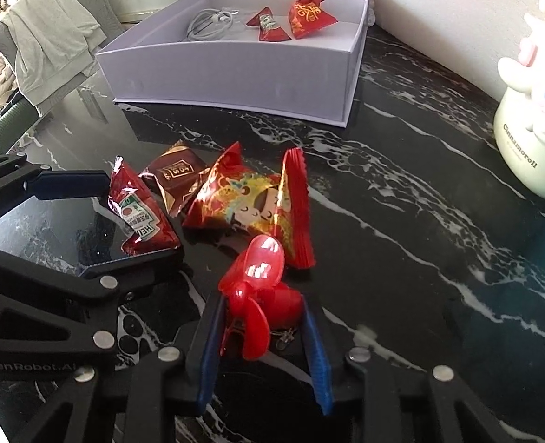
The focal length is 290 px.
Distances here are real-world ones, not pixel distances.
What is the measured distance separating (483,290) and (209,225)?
153mm

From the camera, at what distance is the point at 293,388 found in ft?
0.362

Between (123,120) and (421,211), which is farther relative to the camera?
(123,120)

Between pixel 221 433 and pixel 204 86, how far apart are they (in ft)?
0.729

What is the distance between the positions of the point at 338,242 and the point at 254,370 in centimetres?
7.5

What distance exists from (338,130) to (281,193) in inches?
3.65

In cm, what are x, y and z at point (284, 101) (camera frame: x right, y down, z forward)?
(0.9, -8.4, 18.8)

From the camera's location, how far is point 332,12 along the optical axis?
0.286m

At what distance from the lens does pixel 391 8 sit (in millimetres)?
244

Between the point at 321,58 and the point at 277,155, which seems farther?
the point at 277,155

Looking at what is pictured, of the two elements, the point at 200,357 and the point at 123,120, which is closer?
the point at 200,357

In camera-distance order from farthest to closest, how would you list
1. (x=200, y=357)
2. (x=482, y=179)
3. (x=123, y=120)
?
(x=123, y=120)
(x=482, y=179)
(x=200, y=357)

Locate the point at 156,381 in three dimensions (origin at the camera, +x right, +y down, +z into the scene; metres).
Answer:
(-0.029, 0.041, 0.061)

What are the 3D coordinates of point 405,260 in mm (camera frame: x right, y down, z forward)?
(70, 20, 137)

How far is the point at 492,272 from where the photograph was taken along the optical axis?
0.127 meters

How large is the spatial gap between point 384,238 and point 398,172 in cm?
5.0

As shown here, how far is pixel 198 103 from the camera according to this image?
21.3cm

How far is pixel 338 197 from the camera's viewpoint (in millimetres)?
160

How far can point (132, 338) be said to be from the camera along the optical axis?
124 mm

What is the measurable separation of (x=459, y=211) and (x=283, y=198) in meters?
0.114

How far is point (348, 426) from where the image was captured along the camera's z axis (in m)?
0.098

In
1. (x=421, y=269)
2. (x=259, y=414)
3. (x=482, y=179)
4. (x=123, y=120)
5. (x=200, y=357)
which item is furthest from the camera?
(x=123, y=120)

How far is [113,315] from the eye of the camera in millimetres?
87
